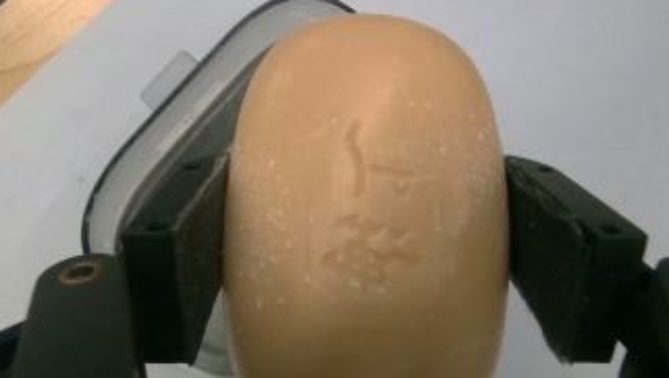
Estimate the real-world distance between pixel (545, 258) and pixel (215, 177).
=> approx. 2.6 inches
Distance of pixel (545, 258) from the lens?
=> approx. 3.4 inches
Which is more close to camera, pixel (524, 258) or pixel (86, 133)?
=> pixel (524, 258)
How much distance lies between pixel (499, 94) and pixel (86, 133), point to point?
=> approx. 7.5 inches
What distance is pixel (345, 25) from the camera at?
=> approx. 4.0 inches
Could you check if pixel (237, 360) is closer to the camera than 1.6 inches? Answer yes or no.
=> no
